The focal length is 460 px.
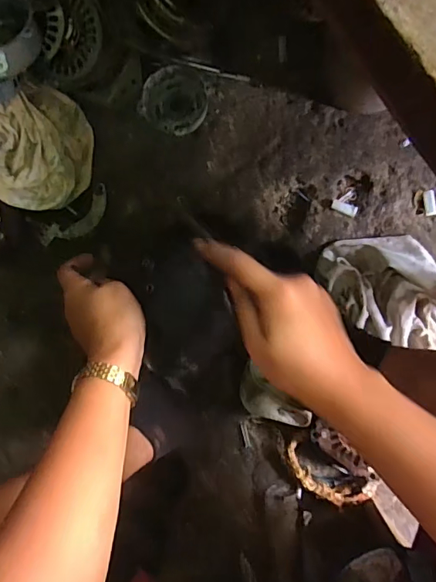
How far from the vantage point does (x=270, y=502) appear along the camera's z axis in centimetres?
62.5

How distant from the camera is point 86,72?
52.8cm

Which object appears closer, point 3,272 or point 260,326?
point 260,326

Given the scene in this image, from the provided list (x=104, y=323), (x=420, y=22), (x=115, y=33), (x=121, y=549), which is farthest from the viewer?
(x=121, y=549)

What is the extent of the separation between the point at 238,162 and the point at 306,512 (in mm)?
479

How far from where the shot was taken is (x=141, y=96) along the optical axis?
1.933 feet

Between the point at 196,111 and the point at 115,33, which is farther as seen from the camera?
the point at 196,111

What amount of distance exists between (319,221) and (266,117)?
15.3 cm

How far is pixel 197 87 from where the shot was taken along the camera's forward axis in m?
0.609

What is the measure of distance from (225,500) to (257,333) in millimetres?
398

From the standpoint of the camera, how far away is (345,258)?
0.595m

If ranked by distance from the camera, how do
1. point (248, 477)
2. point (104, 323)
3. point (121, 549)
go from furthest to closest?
point (248, 477)
point (121, 549)
point (104, 323)

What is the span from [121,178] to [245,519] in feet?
1.645

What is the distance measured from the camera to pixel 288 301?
326 mm

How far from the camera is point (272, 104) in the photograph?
613 mm

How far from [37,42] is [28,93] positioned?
110mm

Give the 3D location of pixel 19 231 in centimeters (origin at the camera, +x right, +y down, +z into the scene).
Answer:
(-27.3, -8.2, 62.7)

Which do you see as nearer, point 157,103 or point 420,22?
point 420,22

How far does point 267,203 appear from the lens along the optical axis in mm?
625

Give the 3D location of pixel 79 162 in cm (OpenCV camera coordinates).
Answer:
(-18.6, -17.2, 61.9)

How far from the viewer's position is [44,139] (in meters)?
0.557

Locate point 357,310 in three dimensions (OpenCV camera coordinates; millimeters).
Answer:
(170, 24, 566)

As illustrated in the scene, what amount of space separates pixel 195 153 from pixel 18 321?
13.55 inches
